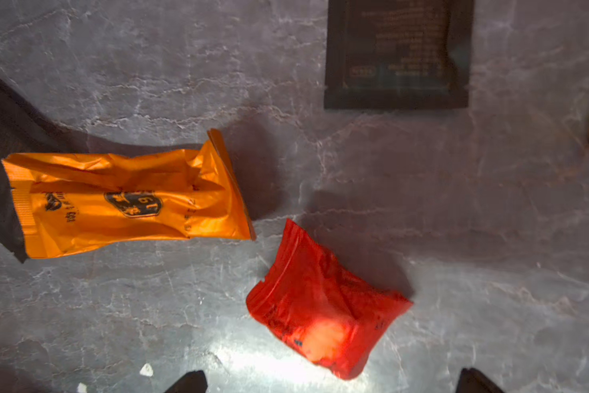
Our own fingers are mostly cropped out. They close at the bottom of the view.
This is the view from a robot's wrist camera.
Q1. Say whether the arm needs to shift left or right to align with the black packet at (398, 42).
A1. In the photo, the black packet at (398, 42) is found to the right of the gripper.

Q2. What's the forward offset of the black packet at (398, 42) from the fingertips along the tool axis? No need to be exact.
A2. To be level with the black packet at (398, 42), the gripper must still advance 12 centimetres.

